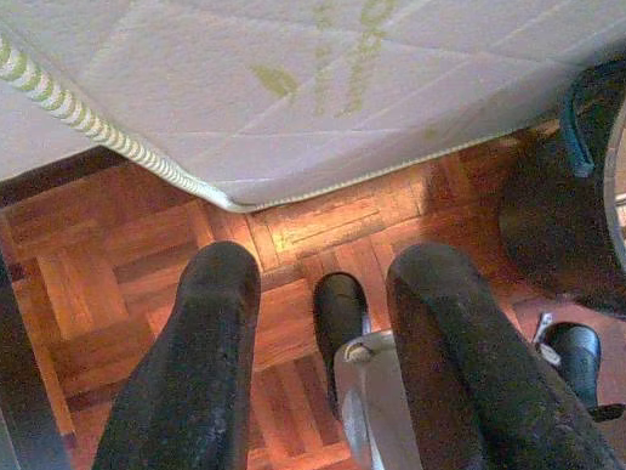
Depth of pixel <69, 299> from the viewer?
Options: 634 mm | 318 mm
634 mm
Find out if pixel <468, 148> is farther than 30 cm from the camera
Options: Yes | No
Yes
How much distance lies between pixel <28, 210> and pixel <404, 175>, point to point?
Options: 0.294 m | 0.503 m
0.503 m
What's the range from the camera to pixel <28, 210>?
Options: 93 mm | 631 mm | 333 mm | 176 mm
631 mm
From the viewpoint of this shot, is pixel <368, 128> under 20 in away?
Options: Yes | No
Yes
